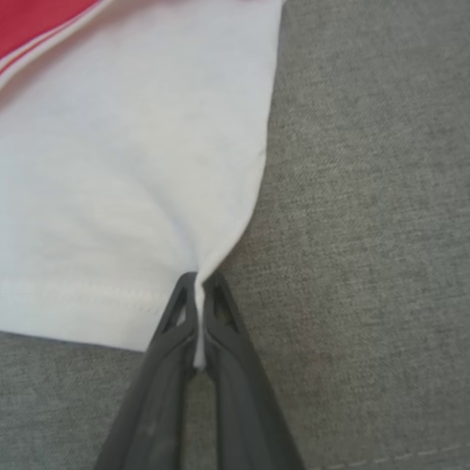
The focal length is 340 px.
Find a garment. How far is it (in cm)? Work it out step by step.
Location: (27, 228)
Edges: (25, 334), (65, 40)
Apparent span = √((65 - 25)² + (334 - 40)²) = 297 px
Actual span ≈ 9.8 cm
Depth = focal length × actual span / apparent span = 340 × 9.8 / 297 = 11.2 cm
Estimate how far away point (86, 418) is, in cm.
9.6
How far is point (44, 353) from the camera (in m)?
0.10
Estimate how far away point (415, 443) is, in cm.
8.5
